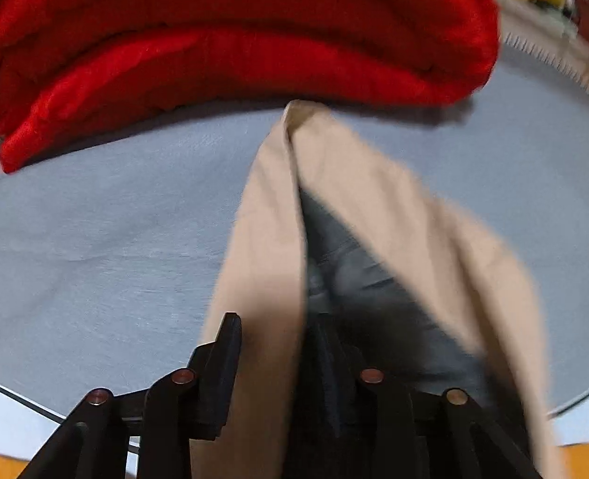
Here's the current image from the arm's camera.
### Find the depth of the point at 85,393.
Approximately 4.9 inches

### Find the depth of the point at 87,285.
Approximately 6.3 inches

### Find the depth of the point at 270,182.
Approximately 6.0 inches

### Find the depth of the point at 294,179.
Approximately 6.0 inches

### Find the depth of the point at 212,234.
Approximately 7.1 inches

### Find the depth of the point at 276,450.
Approximately 3.2 inches

